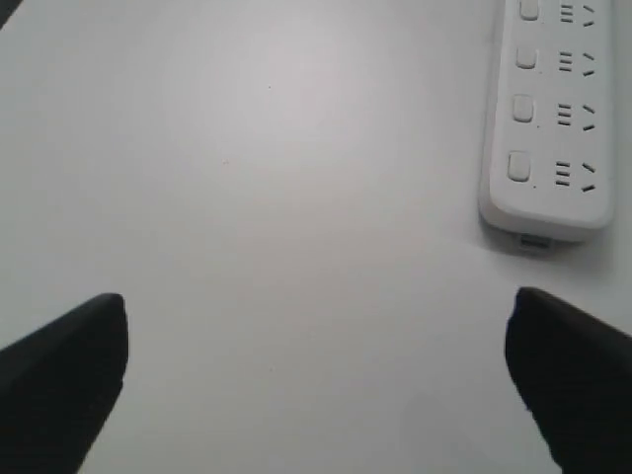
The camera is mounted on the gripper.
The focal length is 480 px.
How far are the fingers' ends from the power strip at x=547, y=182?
It's 21.2 cm.
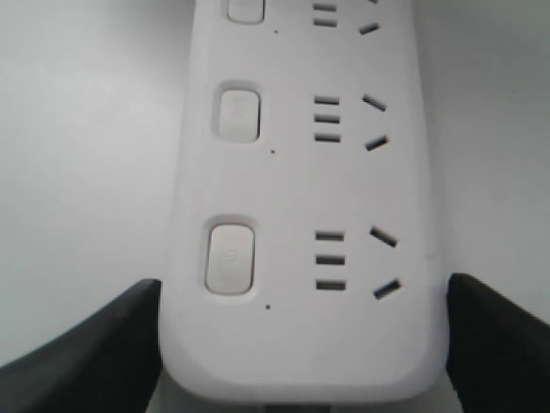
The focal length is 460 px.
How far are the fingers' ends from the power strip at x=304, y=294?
It's 1.7 cm.
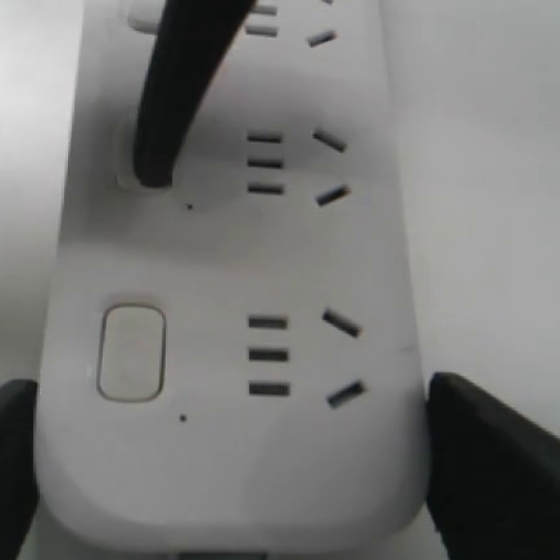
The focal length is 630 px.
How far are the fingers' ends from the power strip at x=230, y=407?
It's 1.6 cm.
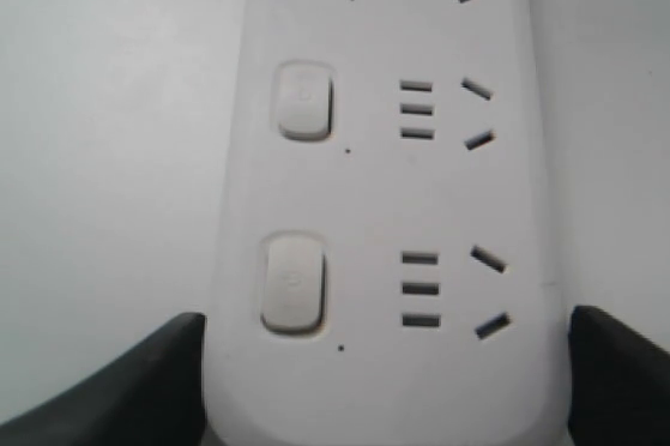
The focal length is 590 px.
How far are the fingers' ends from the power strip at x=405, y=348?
It's 1.4 cm.
